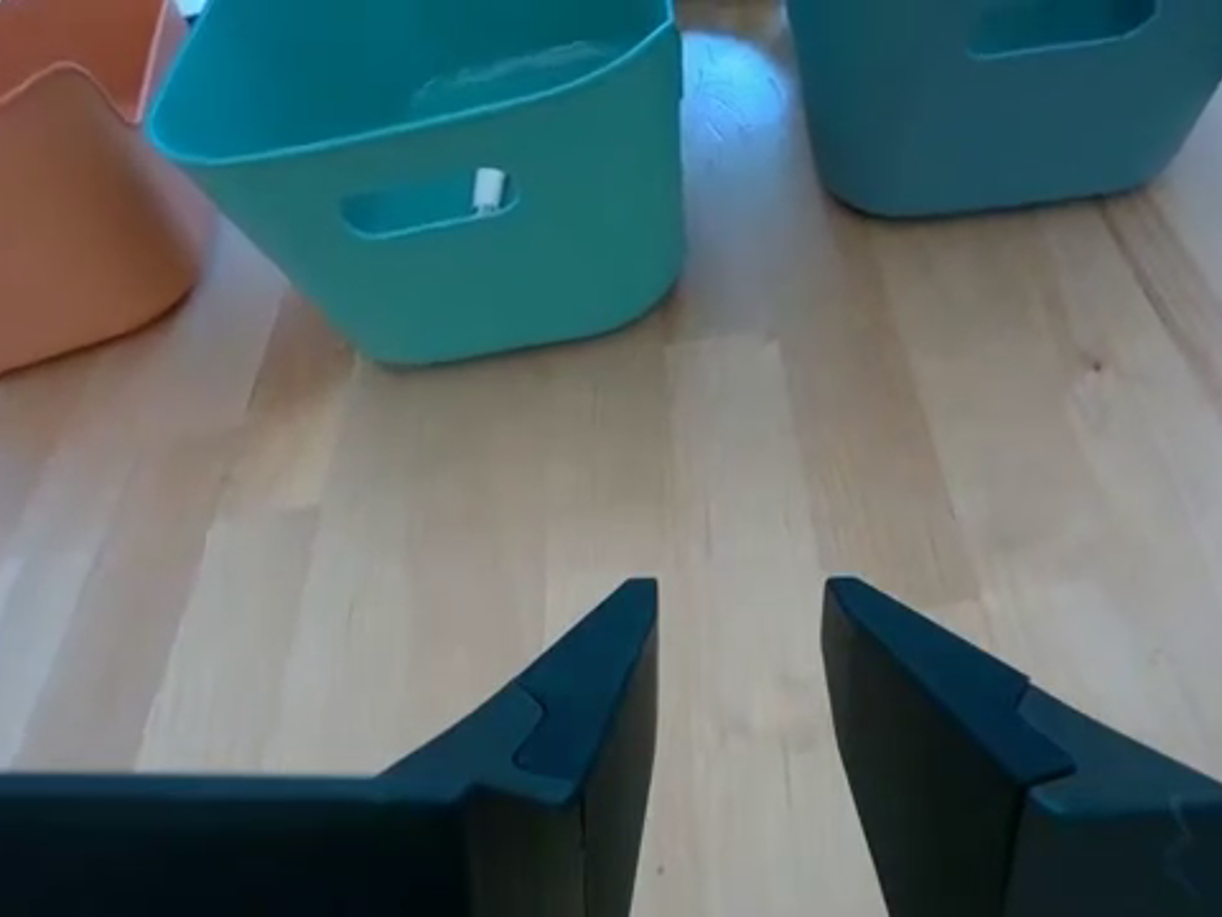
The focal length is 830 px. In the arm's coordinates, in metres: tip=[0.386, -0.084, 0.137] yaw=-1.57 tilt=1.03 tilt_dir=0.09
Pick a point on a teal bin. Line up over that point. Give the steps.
Teal bin: pixel (426, 141)
Where the gripper would land: (784, 872)
Error right in the image: about -0.088 m
Error up in the image: about 0.185 m
Image right, in the arm's axes = (cos(yaw), sin(yaw)) = (cos(-1.57), sin(-1.57)) = (0.001, -1.000)
Image up, in the arm's axes = (-sin(yaw), cos(yaw)) = (1.000, 0.001)
Move = error right * image right + error up * image up = -0.088 * (0.001, -1.000) + 0.185 * (1.000, 0.001) = (0.185, 0.088) m
Goal = tip + move = (0.386, -0.084) + (0.185, 0.088) = (0.571, 0.004) m
Length of the move = sqrt(0.185^2 + 0.088^2) = 0.205 m
Lined up before moving (within 0.02 m)? 0.205 >= 0.02, so no
